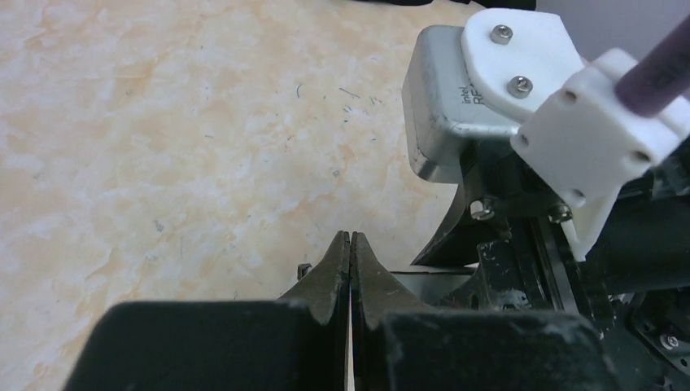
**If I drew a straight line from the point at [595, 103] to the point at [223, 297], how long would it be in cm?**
25.9 centimetres.

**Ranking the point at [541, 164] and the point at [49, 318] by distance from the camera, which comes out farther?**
The point at [49, 318].

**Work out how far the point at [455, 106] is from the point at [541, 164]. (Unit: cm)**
2.3 centimetres.

